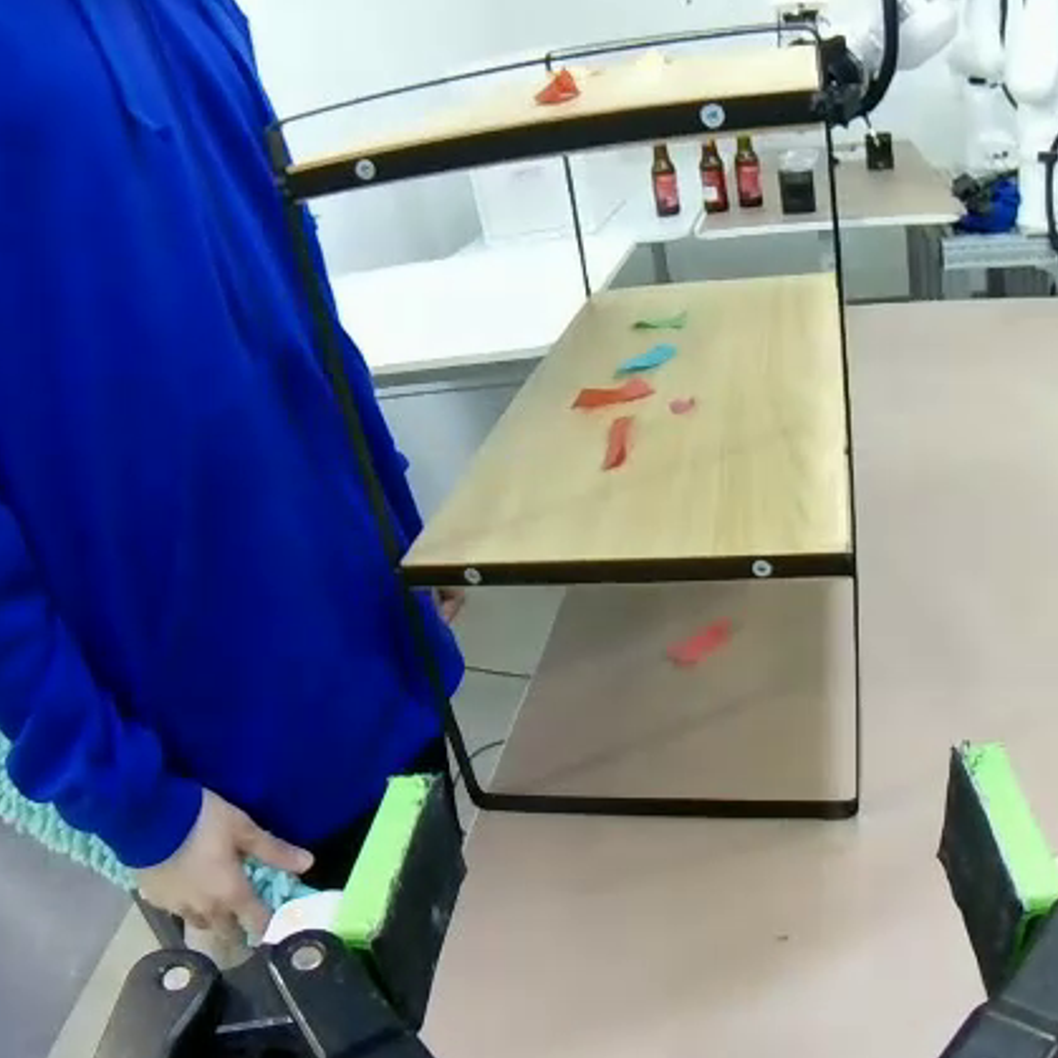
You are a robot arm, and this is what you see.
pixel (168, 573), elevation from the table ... 11 cm.
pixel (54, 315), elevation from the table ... 29 cm.
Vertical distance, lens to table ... 36 cm.
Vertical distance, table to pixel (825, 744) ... 0 cm.
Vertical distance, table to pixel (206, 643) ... 6 cm.
